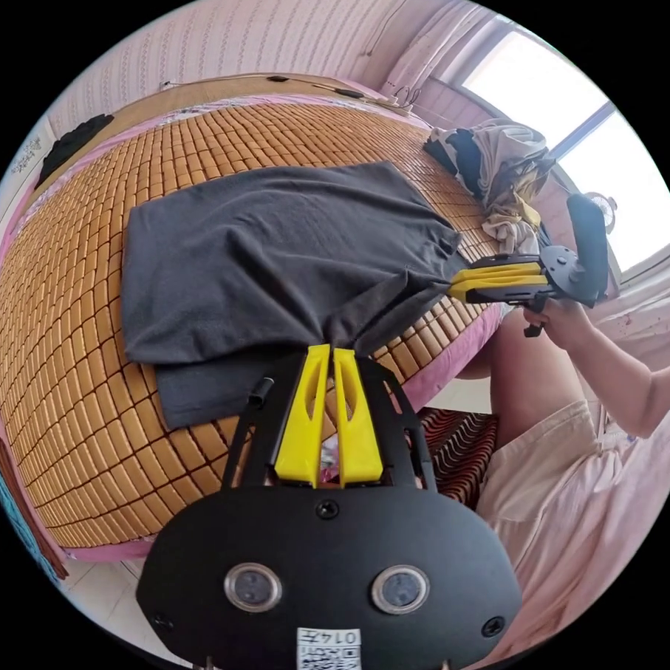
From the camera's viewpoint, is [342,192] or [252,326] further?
[342,192]

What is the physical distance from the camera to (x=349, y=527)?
0.039 m

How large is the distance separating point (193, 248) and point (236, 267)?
61 millimetres

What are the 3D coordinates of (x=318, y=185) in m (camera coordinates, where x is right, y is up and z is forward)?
(-0.026, 0.235, 0.280)

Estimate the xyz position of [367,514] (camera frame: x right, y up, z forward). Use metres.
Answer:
(0.009, -0.047, 0.042)

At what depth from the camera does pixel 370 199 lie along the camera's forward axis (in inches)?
11.84

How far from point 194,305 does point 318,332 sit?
0.424ft

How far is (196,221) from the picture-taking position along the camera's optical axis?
205 millimetres

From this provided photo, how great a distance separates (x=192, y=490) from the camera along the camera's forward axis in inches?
5.12

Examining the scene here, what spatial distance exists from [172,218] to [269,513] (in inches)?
12.56

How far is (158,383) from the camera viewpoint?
14.7 centimetres

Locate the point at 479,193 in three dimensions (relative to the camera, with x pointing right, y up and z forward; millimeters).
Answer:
(460, 460, 481)

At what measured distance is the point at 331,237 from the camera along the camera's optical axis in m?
0.253

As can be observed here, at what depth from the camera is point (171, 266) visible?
0.592 feet

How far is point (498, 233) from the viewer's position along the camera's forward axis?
418 mm

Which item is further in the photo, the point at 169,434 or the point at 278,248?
the point at 278,248

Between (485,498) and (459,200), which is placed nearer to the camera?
(485,498)

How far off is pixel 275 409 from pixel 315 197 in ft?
0.996

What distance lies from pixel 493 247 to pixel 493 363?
0.303 m

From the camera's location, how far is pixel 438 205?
382 mm

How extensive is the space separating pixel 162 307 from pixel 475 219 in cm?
67.1

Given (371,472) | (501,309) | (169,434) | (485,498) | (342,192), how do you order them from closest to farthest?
(371,472)
(169,434)
(485,498)
(342,192)
(501,309)

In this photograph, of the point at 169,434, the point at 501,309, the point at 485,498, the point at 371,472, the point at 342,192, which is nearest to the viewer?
the point at 371,472
